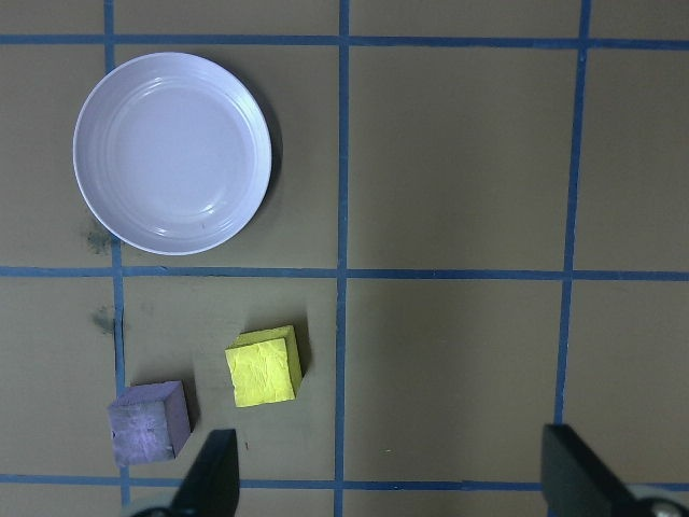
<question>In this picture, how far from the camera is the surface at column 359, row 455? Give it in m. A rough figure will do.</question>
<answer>0.55 m</answer>
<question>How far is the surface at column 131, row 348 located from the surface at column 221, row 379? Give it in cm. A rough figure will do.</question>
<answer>10 cm</answer>
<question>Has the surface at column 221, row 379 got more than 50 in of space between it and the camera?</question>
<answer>No</answer>
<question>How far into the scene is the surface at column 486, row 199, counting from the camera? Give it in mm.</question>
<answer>524 mm</answer>
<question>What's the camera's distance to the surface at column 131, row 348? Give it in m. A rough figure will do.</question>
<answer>0.54 m</answer>
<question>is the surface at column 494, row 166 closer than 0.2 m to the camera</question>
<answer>No</answer>
